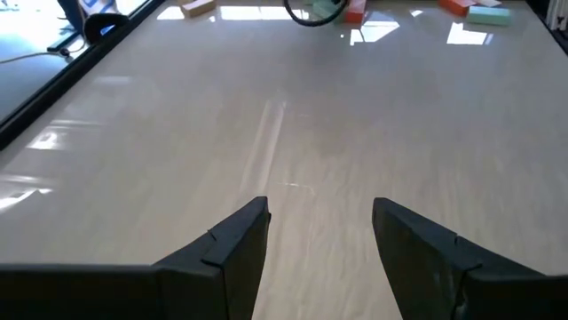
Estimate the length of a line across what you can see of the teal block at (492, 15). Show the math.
Physical size ≈ 6.4 cm
Edge pixels: (468, 14), (510, 17)
Size in the image = √((510 - 468)² + (17 - 14)²) = 42 px
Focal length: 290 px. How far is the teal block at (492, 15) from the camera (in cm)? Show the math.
Depth = focal length · physical size / size in the image = 290 · 6.4 / 42 = 44.2 cm
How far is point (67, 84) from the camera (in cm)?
43.5
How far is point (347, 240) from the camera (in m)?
0.255
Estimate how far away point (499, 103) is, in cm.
35.1
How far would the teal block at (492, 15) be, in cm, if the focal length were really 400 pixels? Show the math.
Depth = focal length · physical size / size in the image = 400 · 6.4 / 42 = 61.0 cm
